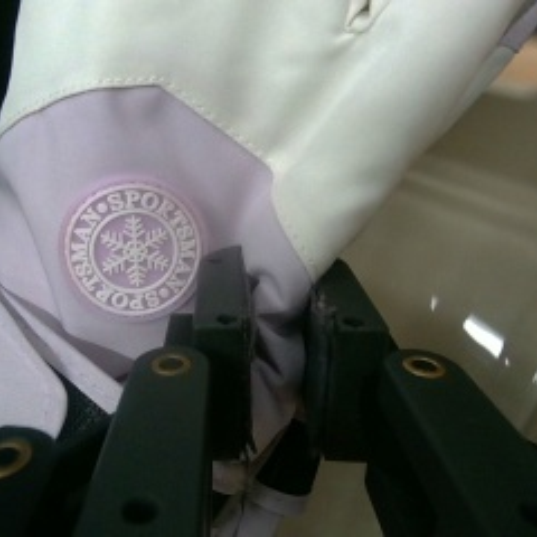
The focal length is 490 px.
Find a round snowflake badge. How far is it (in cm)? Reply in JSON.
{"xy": [130, 233], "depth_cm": 9.5}
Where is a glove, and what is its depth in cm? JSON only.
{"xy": [215, 126], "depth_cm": 9.3}
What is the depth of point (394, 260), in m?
0.223
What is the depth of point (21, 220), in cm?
10.2
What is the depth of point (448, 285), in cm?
20.9
